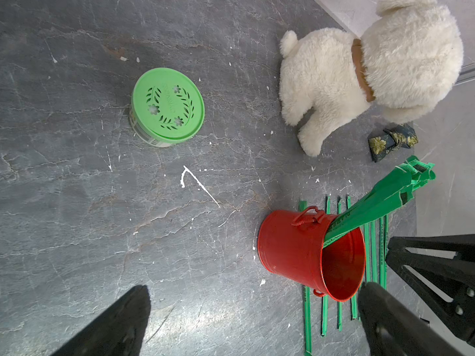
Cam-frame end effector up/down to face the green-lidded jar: up
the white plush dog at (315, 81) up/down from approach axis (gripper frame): up by 5.6 centimeters
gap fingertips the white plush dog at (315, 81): 29.9 centimeters
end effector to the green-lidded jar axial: 15.3 centimeters
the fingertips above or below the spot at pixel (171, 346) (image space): above
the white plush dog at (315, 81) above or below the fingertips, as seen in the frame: above
